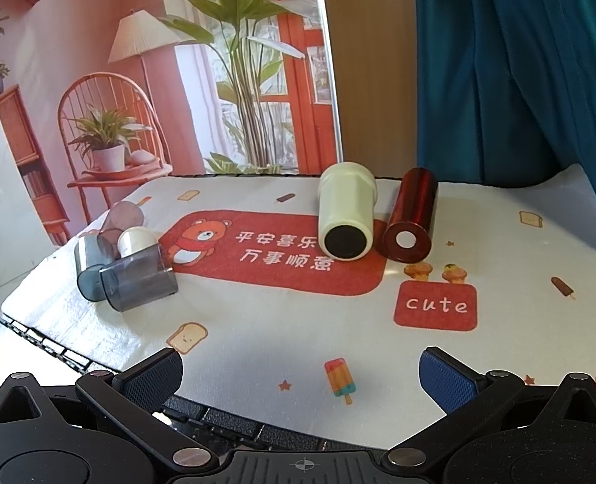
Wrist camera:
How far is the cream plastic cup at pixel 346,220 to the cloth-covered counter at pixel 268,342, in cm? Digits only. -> 17.5
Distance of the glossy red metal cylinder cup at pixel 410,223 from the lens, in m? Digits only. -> 0.430
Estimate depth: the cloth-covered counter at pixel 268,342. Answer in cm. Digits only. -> 37.6
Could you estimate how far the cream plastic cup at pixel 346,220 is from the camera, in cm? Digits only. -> 44.4
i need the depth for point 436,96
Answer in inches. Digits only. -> 21.3
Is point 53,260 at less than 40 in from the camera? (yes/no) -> Yes.
